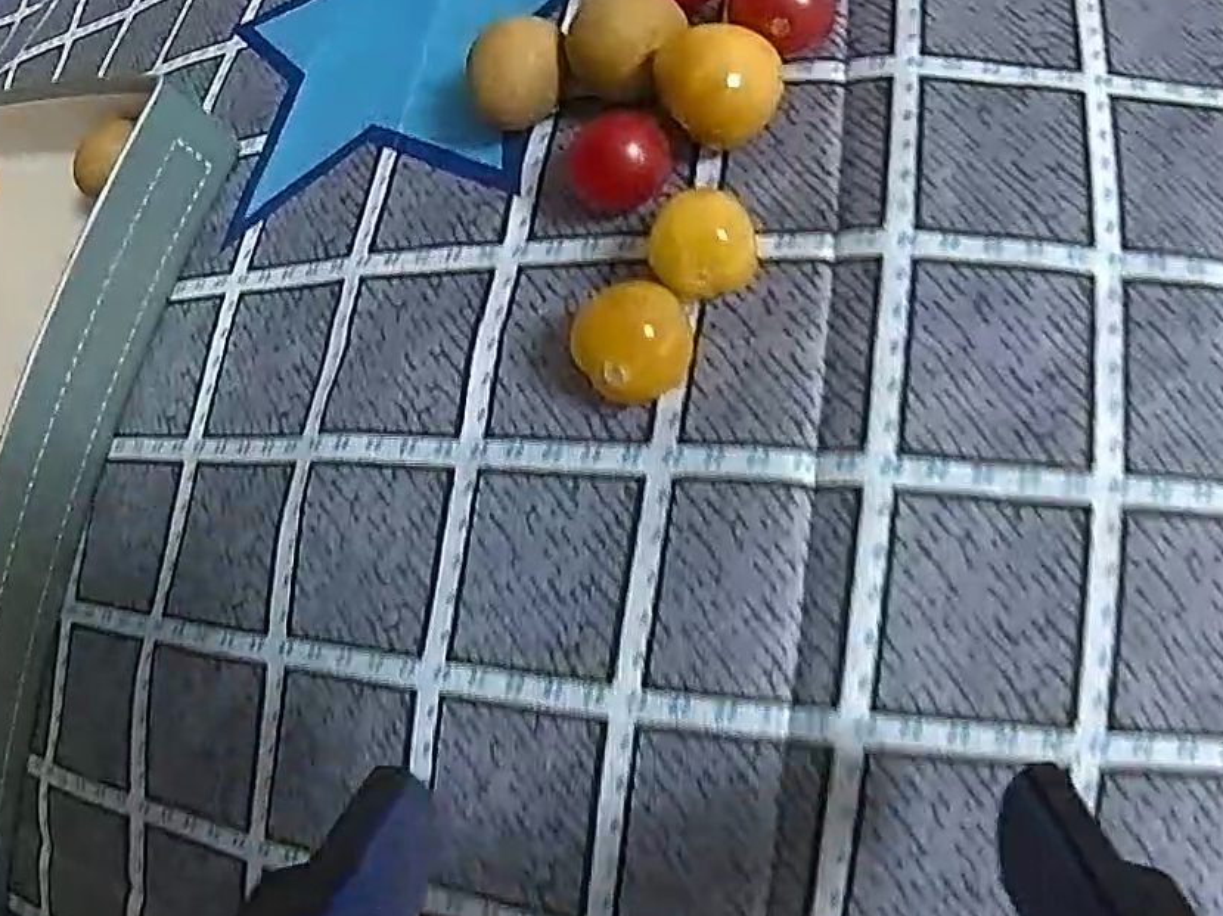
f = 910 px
Is it true that the blue star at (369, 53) is anywhere but the right half of the image?
[a] yes
[b] no
[a] yes
Which side of the photo is the blue star on, left or right?
[a] left
[b] right
[a] left
If the gripper ignored the item closer to the image's bottom edge, which of the yellow tomato at (705, 241) or the blue star would it pick?
[a] the blue star
[b] the yellow tomato
[a] the blue star
